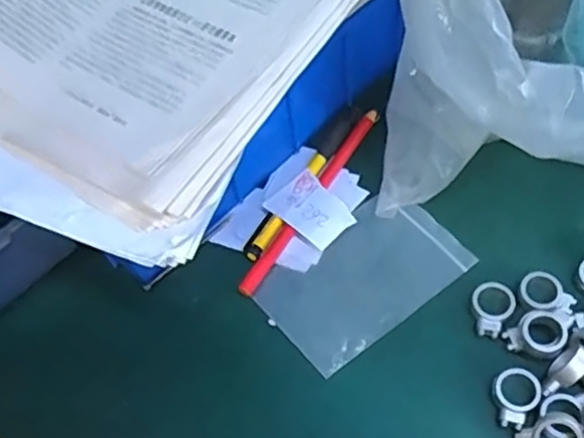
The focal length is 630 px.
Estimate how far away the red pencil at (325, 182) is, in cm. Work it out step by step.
Edges: (375, 110), (241, 295)
Real size across the view ≈ 15.1 cm
Size in pixels = √((375 - 241)² + (295 - 110)²) = 228 px
Depth = focal length × real size / size in pixels = 630 × 15.1 / 228 = 41.7 cm
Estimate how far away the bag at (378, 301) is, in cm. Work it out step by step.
Edges: (286, 337), (437, 222)
Real size across the view ≈ 11.8 cm
Size in pixels = √((437 - 286)² + (337 - 222)²) = 190 px
Depth = focal length × real size / size in pixels = 630 × 11.8 / 190 = 39.1 cm
